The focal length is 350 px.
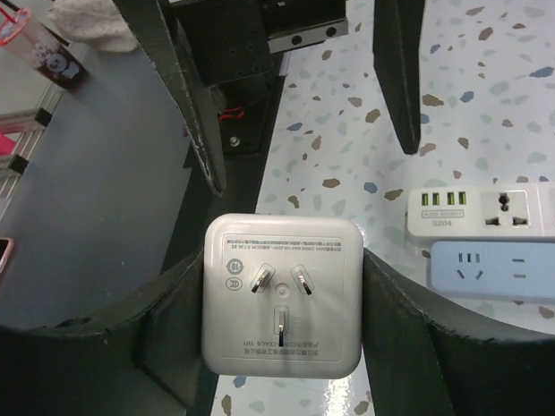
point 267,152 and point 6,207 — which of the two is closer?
point 267,152

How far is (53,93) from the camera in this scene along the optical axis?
2.461 ft

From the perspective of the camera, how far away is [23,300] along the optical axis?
0.517m

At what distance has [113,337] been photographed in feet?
0.215

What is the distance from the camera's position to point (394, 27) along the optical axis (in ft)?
0.483

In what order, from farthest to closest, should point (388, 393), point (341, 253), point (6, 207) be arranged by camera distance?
point (6, 207) > point (341, 253) > point (388, 393)

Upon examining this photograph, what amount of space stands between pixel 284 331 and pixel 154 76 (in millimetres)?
633

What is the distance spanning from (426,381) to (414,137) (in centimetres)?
11.3

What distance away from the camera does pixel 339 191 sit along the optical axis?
0.394 metres

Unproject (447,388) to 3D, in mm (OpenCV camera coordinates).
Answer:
(31, 33, 62)

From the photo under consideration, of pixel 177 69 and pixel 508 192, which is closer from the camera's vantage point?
pixel 177 69

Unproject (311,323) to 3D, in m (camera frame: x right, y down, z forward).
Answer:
(0.012, 0.039, 0.117)

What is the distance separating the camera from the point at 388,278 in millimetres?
104

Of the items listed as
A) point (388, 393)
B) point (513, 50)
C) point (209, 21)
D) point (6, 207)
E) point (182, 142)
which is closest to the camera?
point (388, 393)

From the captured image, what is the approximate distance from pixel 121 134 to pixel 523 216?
1.900ft

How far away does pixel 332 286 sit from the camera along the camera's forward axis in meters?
0.118

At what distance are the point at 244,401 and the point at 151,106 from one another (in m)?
0.480

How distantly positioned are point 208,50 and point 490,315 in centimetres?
29.2

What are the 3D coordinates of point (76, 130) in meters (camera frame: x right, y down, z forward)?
(-0.375, -0.146, 0.664)

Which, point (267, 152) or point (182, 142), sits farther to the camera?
point (182, 142)

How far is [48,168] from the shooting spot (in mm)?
646

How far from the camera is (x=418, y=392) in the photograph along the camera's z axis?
0.248 ft

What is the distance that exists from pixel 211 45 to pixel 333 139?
0.264 meters
